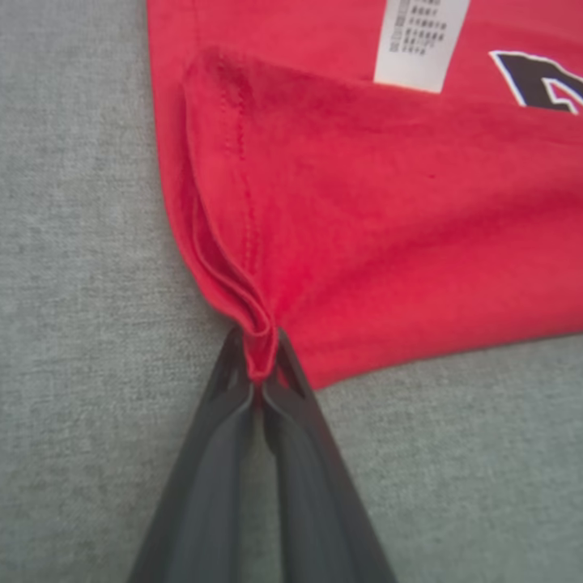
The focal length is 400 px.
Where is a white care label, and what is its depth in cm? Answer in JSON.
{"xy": [421, 27], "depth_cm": 11.3}
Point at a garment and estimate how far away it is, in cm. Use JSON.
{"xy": [410, 223], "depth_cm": 11.3}
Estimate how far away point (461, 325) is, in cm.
10.9
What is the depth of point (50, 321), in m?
0.10
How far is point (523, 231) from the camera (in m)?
0.12
